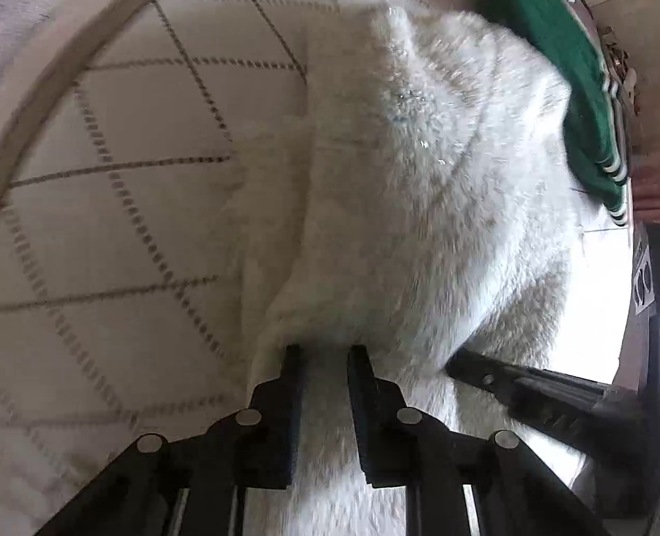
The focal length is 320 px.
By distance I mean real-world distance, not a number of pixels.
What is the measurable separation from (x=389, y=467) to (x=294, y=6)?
257mm

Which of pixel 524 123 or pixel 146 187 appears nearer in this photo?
pixel 146 187

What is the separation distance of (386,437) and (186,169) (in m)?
0.146

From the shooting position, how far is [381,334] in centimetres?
12.5

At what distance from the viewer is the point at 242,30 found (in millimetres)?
158

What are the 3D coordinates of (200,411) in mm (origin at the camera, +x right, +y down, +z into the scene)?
(-65, 72, 142)

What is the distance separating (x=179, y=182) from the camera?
14.5 cm

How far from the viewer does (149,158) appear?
138mm

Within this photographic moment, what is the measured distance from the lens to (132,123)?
0.436 feet

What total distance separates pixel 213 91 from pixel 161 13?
0.075 m

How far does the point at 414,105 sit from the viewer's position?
0.139 metres

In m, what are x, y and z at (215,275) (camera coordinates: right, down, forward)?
(-0.055, 0.004, 0.150)

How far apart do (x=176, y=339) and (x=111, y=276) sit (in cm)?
4.5

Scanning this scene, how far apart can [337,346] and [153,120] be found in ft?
0.471

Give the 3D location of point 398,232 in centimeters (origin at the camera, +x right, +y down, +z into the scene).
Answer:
(2.8, -1.4, 12.9)

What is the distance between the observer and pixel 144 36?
131 millimetres

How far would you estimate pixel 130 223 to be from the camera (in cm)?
13.4

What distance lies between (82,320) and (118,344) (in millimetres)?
22

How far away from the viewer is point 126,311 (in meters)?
0.132

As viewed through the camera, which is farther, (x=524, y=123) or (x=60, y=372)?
(x=524, y=123)

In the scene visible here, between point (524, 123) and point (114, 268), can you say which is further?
point (524, 123)
